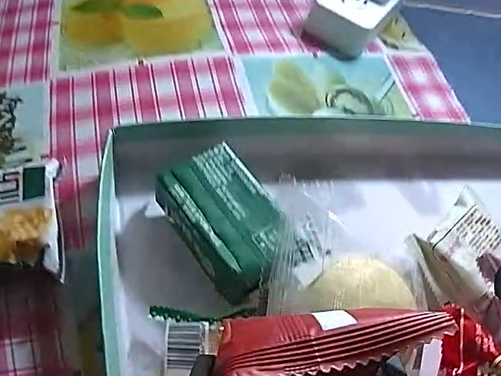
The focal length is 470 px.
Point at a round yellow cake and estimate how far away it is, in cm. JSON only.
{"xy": [365, 286], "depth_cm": 19.5}
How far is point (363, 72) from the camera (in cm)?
32.0
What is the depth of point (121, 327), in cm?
19.9
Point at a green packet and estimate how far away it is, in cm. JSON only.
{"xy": [218, 213], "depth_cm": 21.1}
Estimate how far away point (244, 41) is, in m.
0.304
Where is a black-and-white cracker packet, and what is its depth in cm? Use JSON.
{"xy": [4, 221], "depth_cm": 18.4}
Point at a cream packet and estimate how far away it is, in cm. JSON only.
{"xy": [472, 236], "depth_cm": 25.1}
